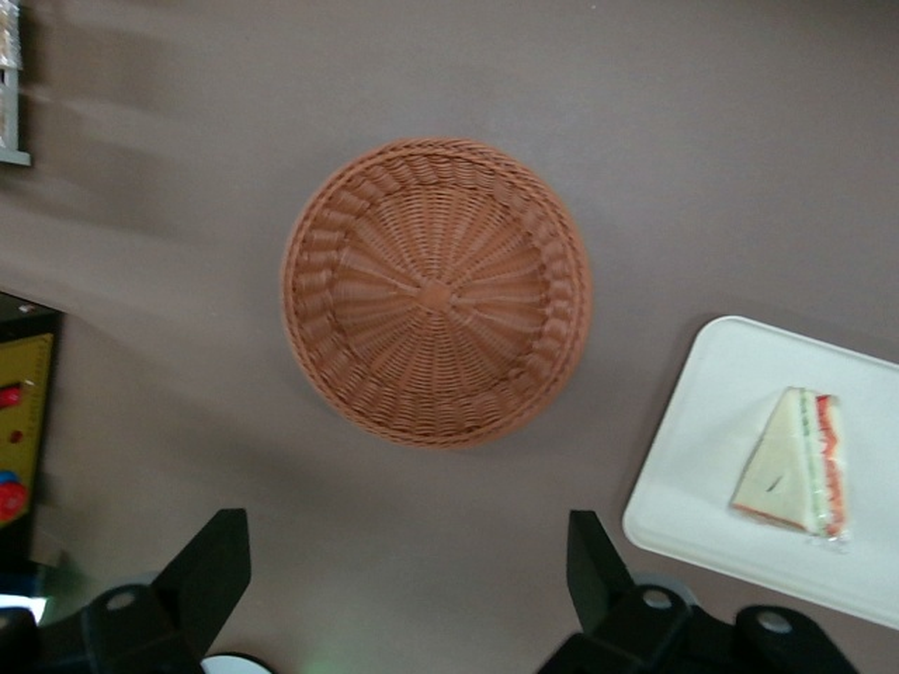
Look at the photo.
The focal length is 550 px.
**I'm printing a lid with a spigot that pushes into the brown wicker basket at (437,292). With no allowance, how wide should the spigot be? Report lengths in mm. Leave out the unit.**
274

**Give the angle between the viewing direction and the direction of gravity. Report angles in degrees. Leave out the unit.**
12

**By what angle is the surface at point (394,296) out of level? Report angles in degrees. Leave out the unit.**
2

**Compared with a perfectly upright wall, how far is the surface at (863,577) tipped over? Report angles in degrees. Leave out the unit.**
89

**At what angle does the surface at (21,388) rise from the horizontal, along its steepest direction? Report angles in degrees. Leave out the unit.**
90

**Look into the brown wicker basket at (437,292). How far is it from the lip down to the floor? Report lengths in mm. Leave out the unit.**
44

